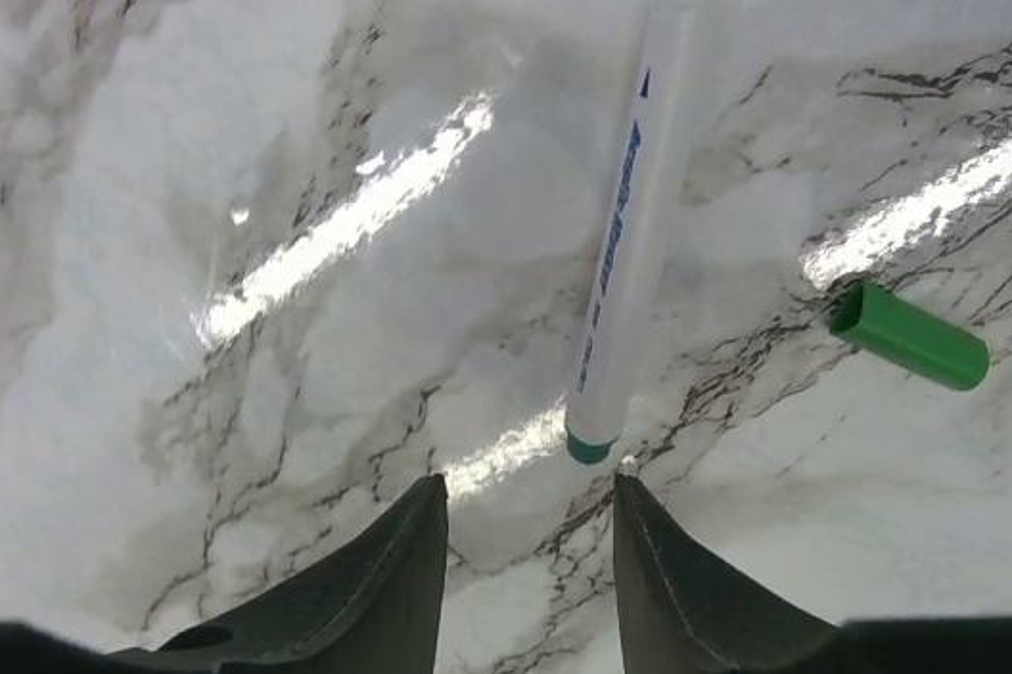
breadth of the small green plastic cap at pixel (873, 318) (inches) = 0.5
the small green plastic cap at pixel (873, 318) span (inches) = 1.2
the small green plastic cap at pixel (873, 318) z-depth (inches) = 5.9
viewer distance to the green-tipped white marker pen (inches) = 5.8
